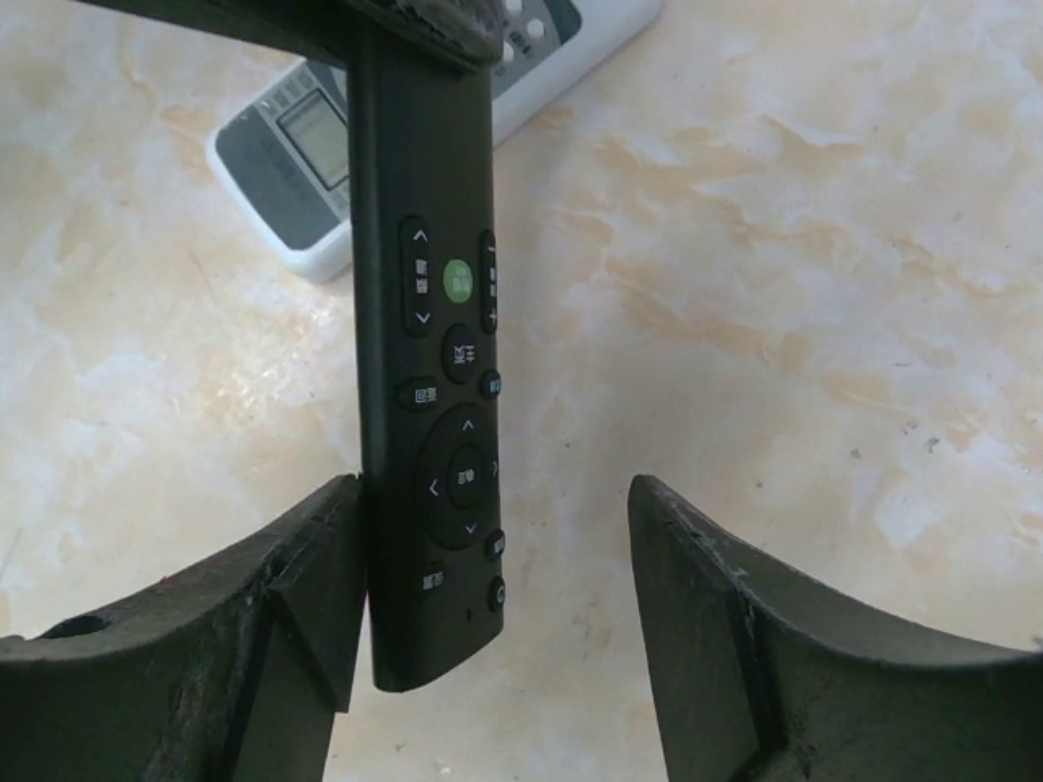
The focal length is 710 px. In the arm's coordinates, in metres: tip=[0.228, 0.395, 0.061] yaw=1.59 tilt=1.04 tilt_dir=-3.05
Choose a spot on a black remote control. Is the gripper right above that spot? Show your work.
Black remote control: at (416, 105)
Where the gripper would land: (496, 492)
Gap right in the picture ≈ -0.010 m
Gap up in the picture ≈ 0.068 m
Picture right, in the arm's axes = (cos(yaw), sin(yaw)) = (cos(1.59), sin(1.59)) = (-0.019, 1.000)
Picture up, in the arm's axes = (-sin(yaw), cos(yaw)) = (-1.000, -0.019)
Move = gap right × picture right + gap up × picture up = -0.010 × (-0.019, 1.000) + 0.068 × (-1.000, -0.019) = (-0.068, -0.011) m
New position = tip + move = (0.228, 0.395) + (-0.068, -0.011) = (0.160, 0.384) m
Distance to move = √((-0.068)² + (-0.011)²) = 0.069 m
Lined up (within 0.02 m)? 0.069 ≥ 0.02, so no
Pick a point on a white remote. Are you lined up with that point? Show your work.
White remote: at (277, 150)
Where the gripper would land: (496, 492)
Gap right in the picture ≈ -0.065 m
Gap up in the picture ≈ 0.094 m
Picture right, in the arm's axes = (cos(yaw), sin(yaw)) = (cos(1.59), sin(1.59)) = (-0.019, 1.000)
Picture up, in the arm's axes = (-sin(yaw), cos(yaw)) = (-1.000, -0.019)
Move = gap right × picture right + gap up × picture up = -0.065 × (-0.019, 1.000) + 0.094 × (-1.000, -0.019) = (-0.093, -0.067) m
New position = tip + move = (0.228, 0.395) + (-0.093, -0.067) = (0.135, 0.328) m
Distance to move = √((-0.093)² + (-0.067)²) = 0.115 m
Lined up (within 0.02 m)? 0.115 ≥ 0.02, so no
